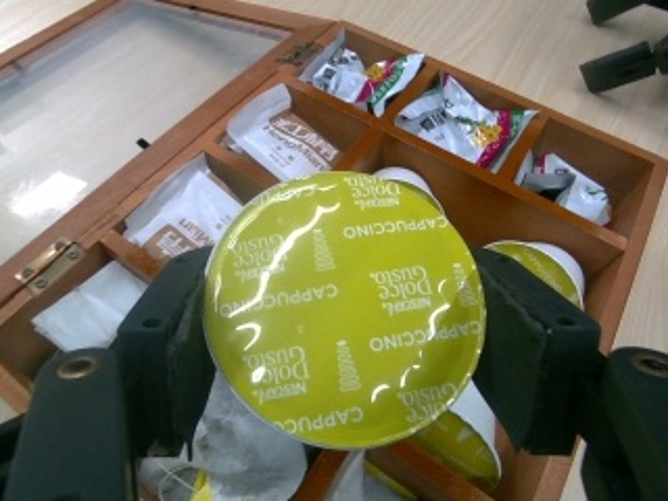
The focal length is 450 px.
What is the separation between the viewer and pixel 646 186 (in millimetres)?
226

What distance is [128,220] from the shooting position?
18.5 cm

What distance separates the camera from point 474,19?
0.388 m

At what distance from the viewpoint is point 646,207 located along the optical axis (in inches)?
8.56

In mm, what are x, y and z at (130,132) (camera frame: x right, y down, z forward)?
(-128, -74, 275)

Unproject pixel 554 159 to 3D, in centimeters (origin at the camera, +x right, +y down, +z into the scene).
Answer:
(11.9, -4.9, 25.7)

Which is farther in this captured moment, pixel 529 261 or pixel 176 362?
pixel 529 261

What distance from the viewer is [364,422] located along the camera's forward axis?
83mm

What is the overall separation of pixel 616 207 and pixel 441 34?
0.205 meters

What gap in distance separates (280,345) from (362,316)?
0.054 feet

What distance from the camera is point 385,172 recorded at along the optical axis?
0.228m

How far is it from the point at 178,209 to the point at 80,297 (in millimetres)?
56

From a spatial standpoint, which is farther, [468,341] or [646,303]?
[646,303]

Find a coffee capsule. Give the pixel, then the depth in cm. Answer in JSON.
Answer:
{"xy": [345, 320], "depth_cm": 8.6}

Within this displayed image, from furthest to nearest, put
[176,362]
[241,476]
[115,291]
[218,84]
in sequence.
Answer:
[218,84] → [115,291] → [241,476] → [176,362]

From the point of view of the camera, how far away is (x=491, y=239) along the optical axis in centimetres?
23.7

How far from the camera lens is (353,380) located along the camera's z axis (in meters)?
0.084

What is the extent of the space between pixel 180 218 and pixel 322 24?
0.526 ft
